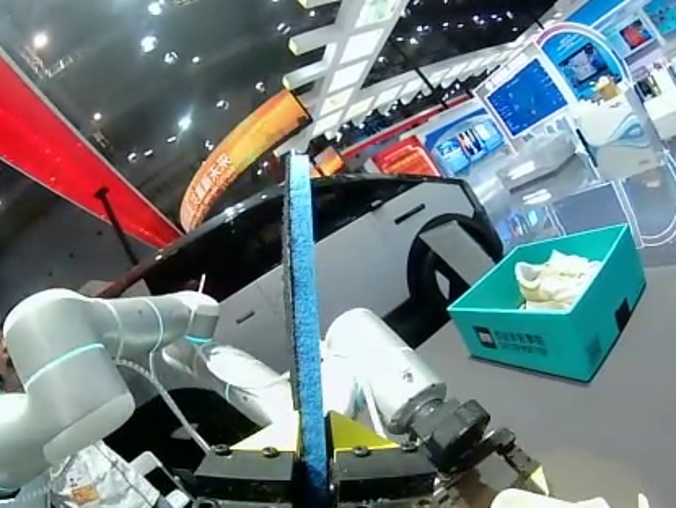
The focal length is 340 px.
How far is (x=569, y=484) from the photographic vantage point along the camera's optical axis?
288 millimetres

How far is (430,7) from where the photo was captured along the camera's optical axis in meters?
6.470

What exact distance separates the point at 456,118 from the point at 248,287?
6.736m

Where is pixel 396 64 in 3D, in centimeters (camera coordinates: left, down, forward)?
(-151.6, -477.5, 766.4)

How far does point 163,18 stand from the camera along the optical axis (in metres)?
4.074

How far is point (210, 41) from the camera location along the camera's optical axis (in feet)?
16.533

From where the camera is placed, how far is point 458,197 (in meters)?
3.126

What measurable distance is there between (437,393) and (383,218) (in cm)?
254.5

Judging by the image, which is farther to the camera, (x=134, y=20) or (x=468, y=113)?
(x=468, y=113)

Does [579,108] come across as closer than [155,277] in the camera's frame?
No

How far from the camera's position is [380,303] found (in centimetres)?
282.2

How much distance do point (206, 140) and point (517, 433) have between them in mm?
7787

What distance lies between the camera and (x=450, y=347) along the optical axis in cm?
89.9

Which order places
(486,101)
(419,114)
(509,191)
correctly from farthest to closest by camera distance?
(419,114)
(486,101)
(509,191)

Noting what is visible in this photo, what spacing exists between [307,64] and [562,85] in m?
5.377

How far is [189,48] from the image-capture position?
4.891 metres

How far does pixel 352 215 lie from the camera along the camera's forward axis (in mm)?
2839

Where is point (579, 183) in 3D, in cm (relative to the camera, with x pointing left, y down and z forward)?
(-437.1, -138.9, 507.4)

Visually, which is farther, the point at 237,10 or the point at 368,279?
the point at 237,10

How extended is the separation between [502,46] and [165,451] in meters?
10.805

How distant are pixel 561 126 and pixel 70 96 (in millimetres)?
8769

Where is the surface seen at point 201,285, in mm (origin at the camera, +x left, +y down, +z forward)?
(1101, 242, 2628)

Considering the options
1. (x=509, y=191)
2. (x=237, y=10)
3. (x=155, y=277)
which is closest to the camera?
(x=155, y=277)
